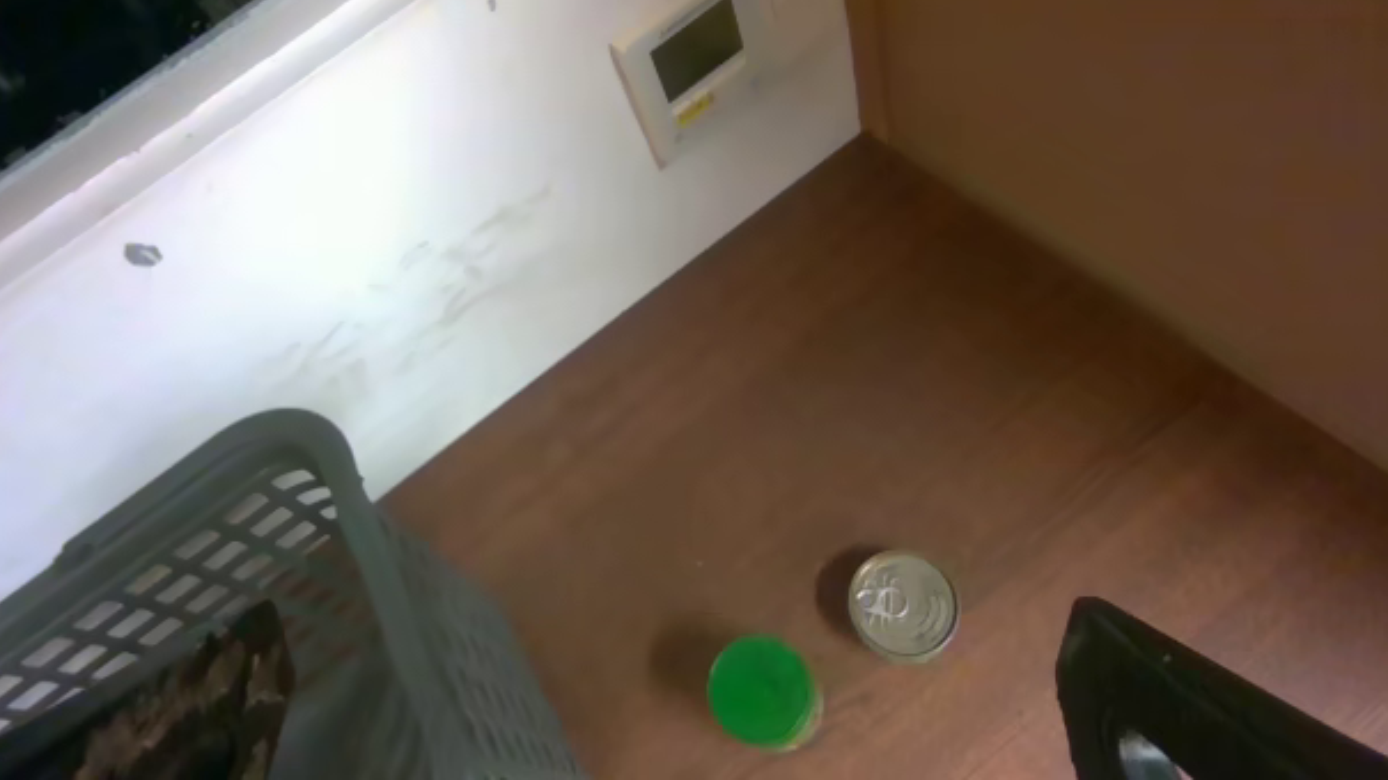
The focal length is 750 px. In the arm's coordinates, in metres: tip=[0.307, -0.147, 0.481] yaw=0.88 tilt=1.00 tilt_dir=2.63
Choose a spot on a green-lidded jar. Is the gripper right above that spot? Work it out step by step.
Green-lidded jar: at (765, 698)
Spot straight below the gripper: below the picture
Offset right in the picture ≈ -0.058 m
Offset up in the picture ≈ 0.045 m
Picture right, in the arm's axes = (cos(yaw), sin(yaw)) = (cos(0.88), sin(0.88)) = (0.637, 0.771)
Picture up, in the arm's axes = (-sin(yaw), cos(yaw)) = (-0.771, 0.637)
Move = offset right × picture right + offset up × picture up = -0.058 × (0.637, 0.771) + 0.045 × (-0.771, 0.637) = (-0.072, -0.016) m
Goal = tip + move = (0.307, -0.147) + (-0.072, -0.016) = (0.235, -0.163) m
Distance to move = √((-0.072)² + (-0.016)²) = 0.074 m
Lined up (within 0.02 m)? 0.074 ≥ 0.02, so no
